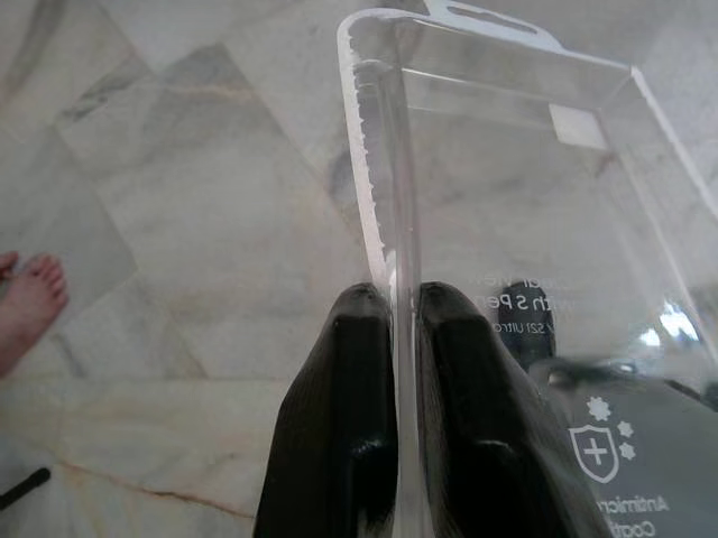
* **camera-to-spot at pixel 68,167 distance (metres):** 0.865
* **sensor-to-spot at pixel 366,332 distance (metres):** 0.072
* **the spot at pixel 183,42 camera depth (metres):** 0.839
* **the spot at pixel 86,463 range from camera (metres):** 0.842
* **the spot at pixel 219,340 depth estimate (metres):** 0.758
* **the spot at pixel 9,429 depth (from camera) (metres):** 0.872
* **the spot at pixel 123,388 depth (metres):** 0.826
